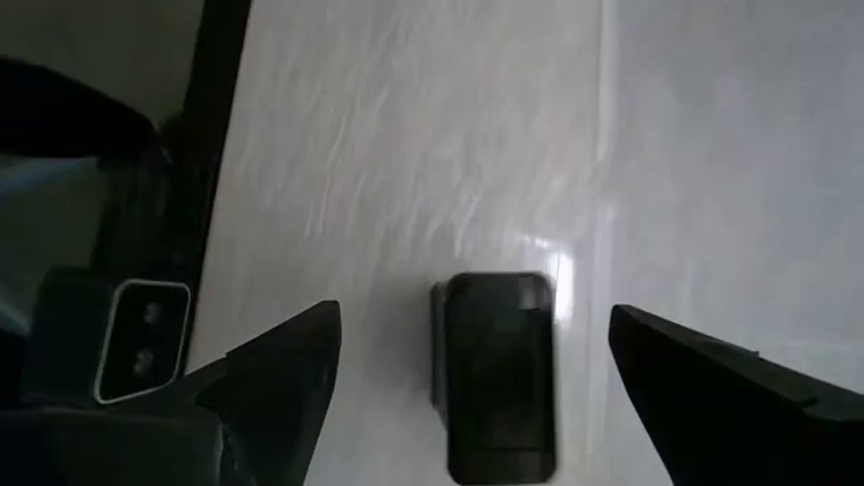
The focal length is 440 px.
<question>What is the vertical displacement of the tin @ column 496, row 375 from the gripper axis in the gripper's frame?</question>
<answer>down: 1.8 cm</answer>
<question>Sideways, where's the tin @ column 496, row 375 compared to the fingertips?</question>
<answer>right: 0.6 cm</answer>
